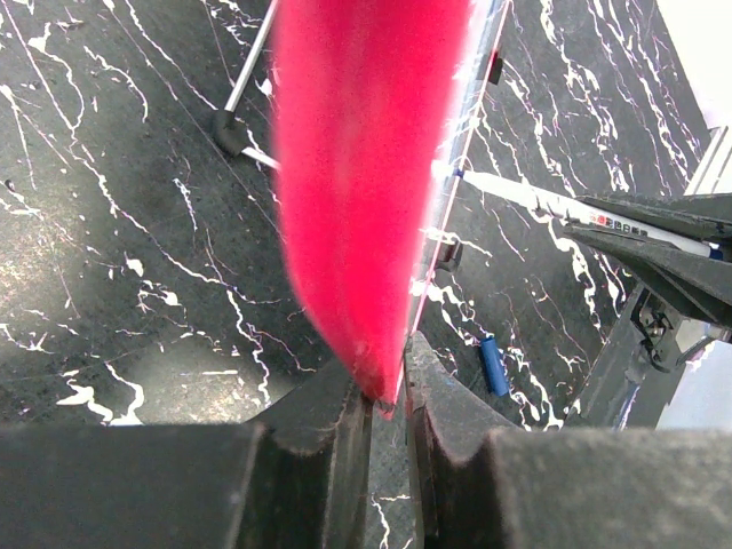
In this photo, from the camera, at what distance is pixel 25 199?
0.217 metres

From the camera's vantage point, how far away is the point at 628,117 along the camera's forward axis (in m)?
0.518

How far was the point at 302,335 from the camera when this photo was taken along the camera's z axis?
282 millimetres

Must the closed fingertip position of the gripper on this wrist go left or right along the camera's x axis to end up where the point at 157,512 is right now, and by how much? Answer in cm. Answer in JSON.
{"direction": "left", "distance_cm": 1.9}

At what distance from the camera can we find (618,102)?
20.10 inches

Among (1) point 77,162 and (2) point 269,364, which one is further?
(2) point 269,364

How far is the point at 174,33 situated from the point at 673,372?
55.8 centimetres

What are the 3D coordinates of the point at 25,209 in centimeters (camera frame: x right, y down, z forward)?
(-14.4, -2.7, 21.6)

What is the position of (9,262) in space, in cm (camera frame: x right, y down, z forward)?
(-14.7, -0.5, 21.2)

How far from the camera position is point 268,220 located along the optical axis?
278mm

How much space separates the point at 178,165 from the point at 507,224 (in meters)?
0.247

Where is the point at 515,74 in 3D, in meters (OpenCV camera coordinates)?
(0.128, -0.170, 0.414)

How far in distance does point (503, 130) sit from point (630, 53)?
0.869ft

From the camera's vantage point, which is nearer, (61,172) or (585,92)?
(61,172)

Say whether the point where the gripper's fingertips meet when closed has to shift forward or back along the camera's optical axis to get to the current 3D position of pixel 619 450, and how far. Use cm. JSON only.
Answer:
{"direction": "back", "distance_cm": 11.7}

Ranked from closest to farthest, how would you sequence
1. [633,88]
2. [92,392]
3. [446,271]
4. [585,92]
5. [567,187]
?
[92,392] < [446,271] < [567,187] < [585,92] < [633,88]

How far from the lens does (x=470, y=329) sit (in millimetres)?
356

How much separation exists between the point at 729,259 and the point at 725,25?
56.8cm

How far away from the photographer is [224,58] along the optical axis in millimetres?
272

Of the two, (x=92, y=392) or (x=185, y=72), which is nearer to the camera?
(x=92, y=392)

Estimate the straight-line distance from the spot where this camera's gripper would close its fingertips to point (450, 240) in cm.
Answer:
21.5

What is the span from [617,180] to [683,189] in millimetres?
160

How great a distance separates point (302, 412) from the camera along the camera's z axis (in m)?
0.084

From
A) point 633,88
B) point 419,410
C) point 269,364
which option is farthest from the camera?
point 633,88

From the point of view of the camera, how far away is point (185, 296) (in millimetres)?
250

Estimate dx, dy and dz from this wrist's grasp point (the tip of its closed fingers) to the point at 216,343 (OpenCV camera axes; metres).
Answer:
(-0.082, 0.016, 0.106)

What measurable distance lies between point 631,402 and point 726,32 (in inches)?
19.29
